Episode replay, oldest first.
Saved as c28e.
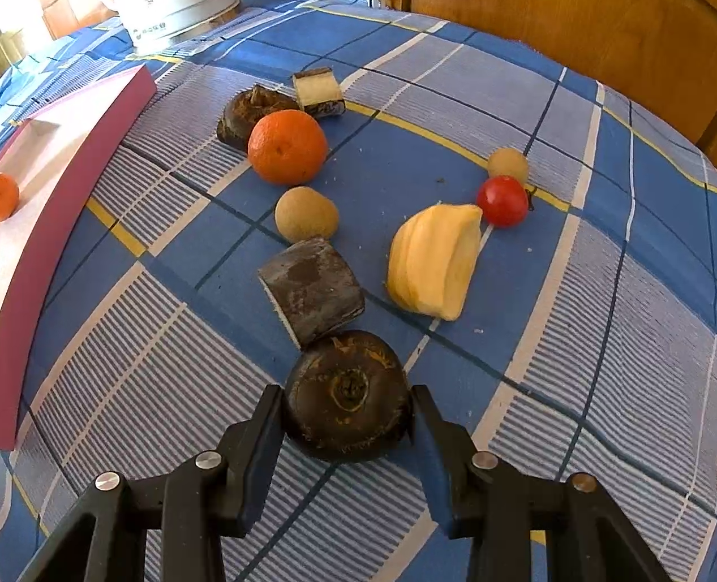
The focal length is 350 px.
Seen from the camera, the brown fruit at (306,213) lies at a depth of 5.6 inches.
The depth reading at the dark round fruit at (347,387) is 4.2 inches.
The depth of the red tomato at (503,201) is 5.9 inches.
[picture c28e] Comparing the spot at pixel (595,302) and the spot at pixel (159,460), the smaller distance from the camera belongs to the spot at pixel (159,460).
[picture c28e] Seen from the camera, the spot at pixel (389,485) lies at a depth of 4.4 inches.
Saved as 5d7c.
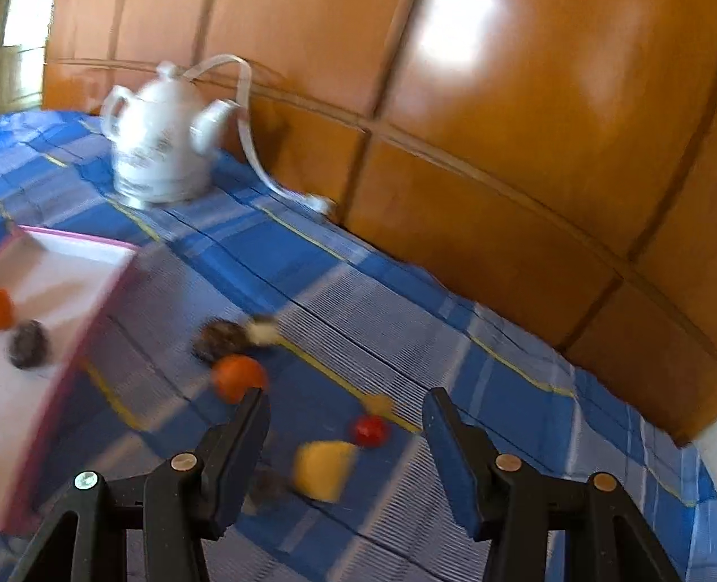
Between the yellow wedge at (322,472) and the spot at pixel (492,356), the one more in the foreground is the yellow wedge at (322,472).
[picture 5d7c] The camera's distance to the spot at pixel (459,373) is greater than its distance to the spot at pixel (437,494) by 4.3 inches.
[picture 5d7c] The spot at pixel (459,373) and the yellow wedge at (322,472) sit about 7.8 inches from each other.
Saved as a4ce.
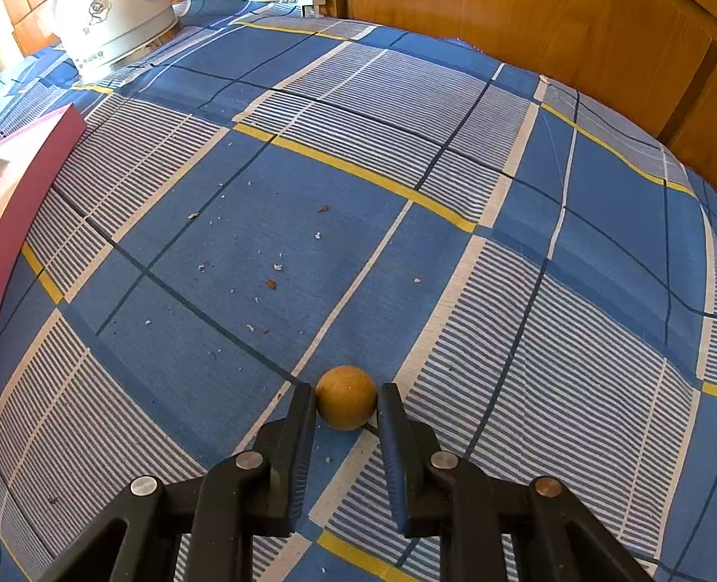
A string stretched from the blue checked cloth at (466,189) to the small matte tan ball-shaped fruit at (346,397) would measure 5.1 inches.
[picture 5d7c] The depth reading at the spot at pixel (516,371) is 15.2 inches.
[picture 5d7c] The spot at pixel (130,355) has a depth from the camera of 9.8 inches.
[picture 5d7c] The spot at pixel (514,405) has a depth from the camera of 13.5 inches.
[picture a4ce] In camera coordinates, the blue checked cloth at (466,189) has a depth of 7.1 inches.
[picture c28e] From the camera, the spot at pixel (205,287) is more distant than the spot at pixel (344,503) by 1.6 inches.
